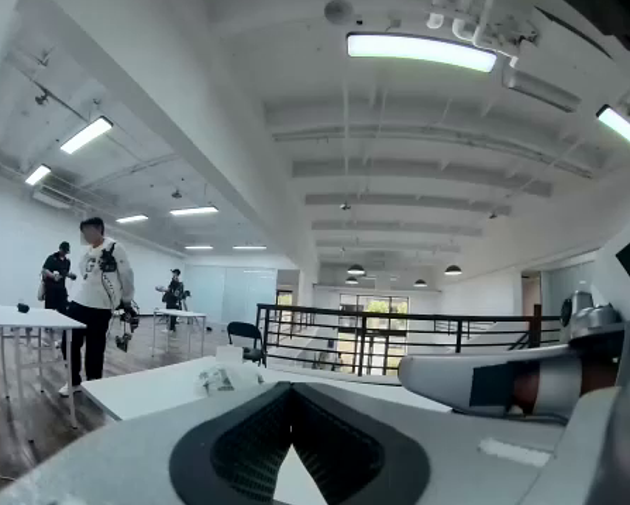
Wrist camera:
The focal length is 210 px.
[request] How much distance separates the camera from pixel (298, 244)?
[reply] Roughly 503.3 centimetres.
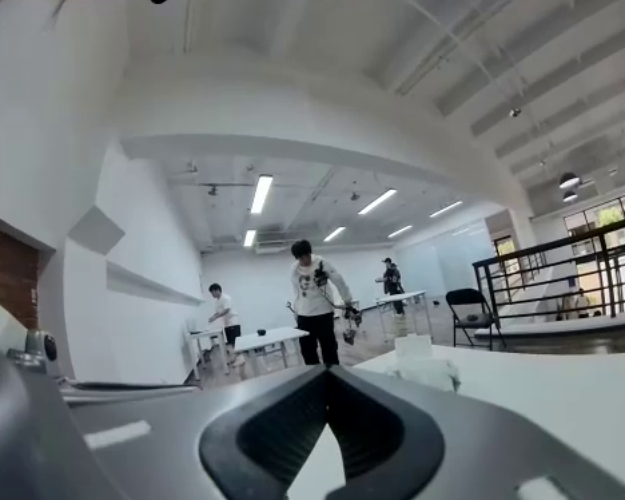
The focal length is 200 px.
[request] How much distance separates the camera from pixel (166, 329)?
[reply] Roughly 238.6 centimetres.
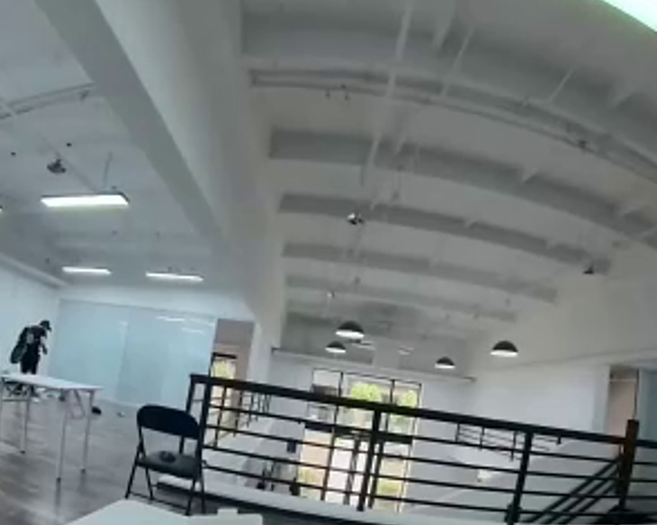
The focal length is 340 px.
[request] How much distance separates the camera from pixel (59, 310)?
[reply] Roughly 453.9 centimetres.
